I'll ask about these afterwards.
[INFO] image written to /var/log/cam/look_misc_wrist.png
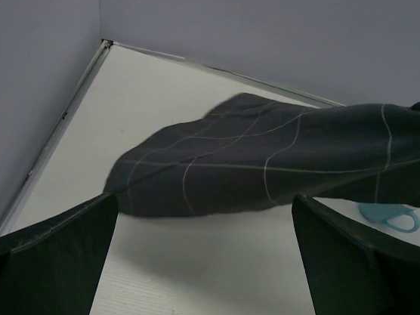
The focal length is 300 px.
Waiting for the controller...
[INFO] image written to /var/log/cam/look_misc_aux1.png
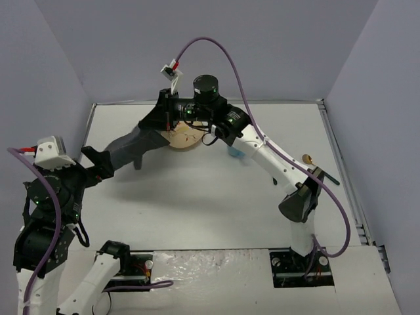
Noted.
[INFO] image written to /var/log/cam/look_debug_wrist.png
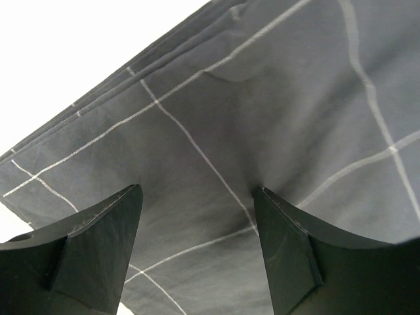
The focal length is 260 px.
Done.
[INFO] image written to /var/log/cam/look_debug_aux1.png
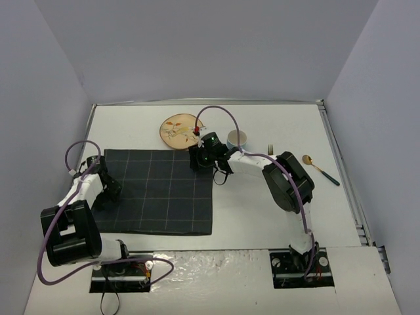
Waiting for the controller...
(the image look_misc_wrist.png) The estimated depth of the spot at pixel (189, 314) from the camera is 44 centimeters.
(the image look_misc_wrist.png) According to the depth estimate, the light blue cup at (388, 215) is 57 centimeters from the camera.
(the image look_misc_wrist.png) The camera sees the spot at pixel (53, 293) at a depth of 9 centimeters.
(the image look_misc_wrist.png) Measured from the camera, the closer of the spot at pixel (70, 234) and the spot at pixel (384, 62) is the spot at pixel (70, 234).
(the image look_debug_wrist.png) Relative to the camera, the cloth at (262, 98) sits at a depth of 12 centimeters.
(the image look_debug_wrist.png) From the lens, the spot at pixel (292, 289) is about 8 centimeters away.
